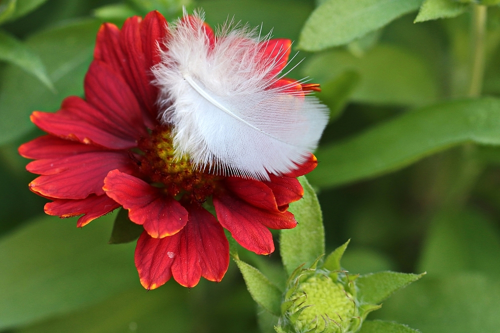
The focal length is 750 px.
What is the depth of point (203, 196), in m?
0.168
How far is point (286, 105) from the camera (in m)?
0.156
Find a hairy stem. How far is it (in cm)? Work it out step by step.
Pixel: (477, 49)
Endpoints: (475, 97), (479, 5)
Apparent size = √((479 - 475)² + (97 - 5)²) = 92 px
Physical size ≈ 2.6 cm
Depth = focal length · physical size / apparent size = 750 · 2.6 / 92 = 21.2 cm
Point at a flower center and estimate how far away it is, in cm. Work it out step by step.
Pixel: (172, 167)
Endpoints: (140, 140), (206, 196)
Apparent size = √((206 - 140)² + (196 - 140)²) = 87 px
Physical size ≈ 2.0 cm
Depth = focal length · physical size / apparent size = 750 · 2.0 / 87 = 17.2 cm
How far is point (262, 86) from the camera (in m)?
0.159
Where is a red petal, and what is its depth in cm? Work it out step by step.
Pixel: (85, 125)
Endpoints: (33, 112), (137, 138)
Apparent size = √((137 - 33)² + (138 - 112)²) = 107 px
Physical size ≈ 2.5 cm
Depth = focal length · physical size / apparent size = 750 · 2.5 / 107 = 17.5 cm
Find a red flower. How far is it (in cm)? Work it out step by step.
Pixel: (147, 167)
Endpoints: (69, 97), (267, 253)
Apparent size = √((267 - 69)² + (253 - 97)²) = 252 px
Physical size ≈ 5.6 cm
Depth = focal length · physical size / apparent size = 750 · 5.6 / 252 = 16.7 cm
